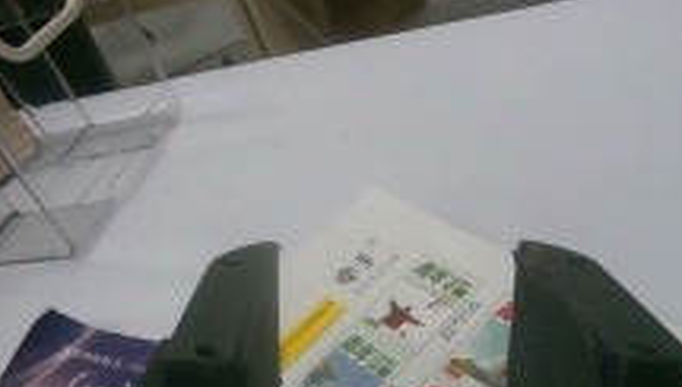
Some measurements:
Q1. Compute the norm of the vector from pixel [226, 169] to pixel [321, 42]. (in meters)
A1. 1.701

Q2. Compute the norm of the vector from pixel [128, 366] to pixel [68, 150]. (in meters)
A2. 0.247

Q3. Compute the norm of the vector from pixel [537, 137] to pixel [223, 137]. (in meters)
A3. 0.188

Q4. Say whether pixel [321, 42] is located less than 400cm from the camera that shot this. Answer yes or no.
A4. Yes

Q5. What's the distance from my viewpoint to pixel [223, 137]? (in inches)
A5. 16.4

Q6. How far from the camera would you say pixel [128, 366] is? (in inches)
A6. 10.5

